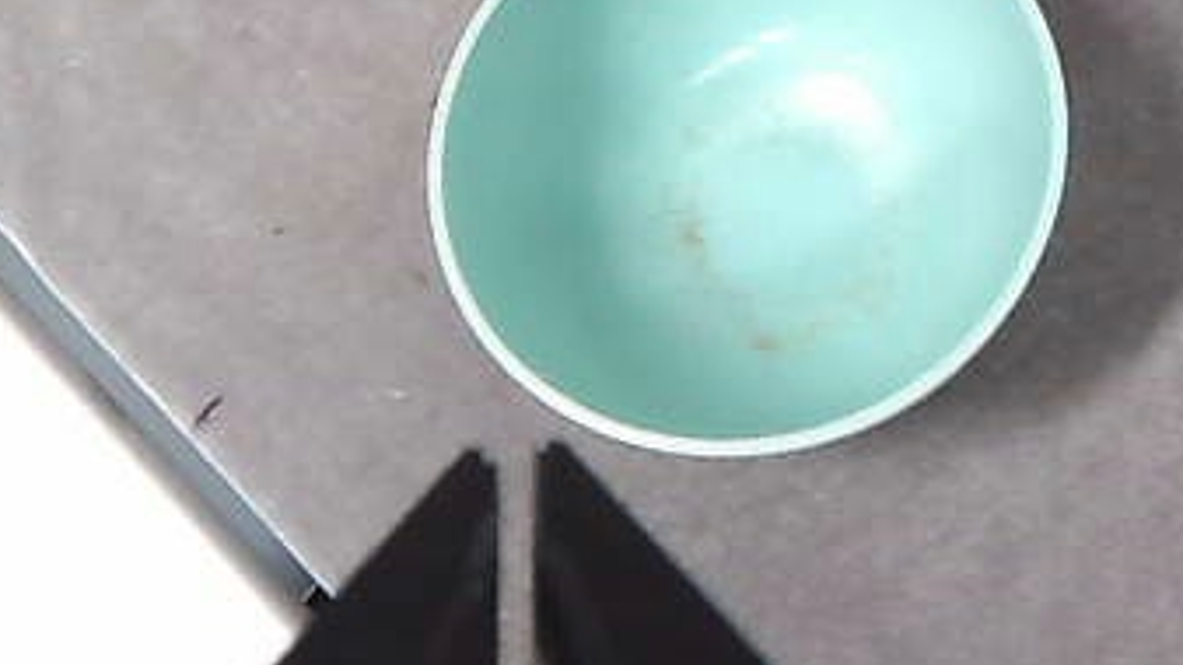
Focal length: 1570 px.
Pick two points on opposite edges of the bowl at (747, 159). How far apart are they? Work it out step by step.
Physical size ≈ 12.0 cm
Edge pixels: (432, 152), (1065, 152)
Size in pixels = 1065 − 432 = 633 px
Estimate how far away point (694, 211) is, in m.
0.348
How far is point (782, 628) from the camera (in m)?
0.314
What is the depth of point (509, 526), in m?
0.340
